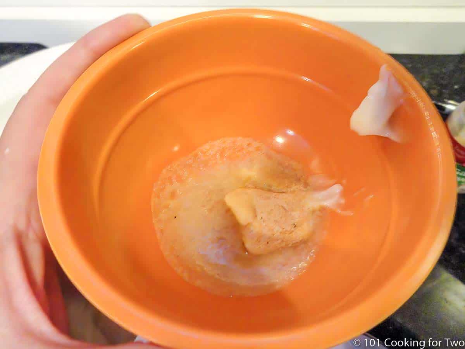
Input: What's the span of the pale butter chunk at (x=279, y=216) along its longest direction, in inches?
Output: 1.3
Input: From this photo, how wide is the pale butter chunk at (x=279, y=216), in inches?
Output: 0.7
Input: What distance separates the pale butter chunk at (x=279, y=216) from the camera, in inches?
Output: 6.0
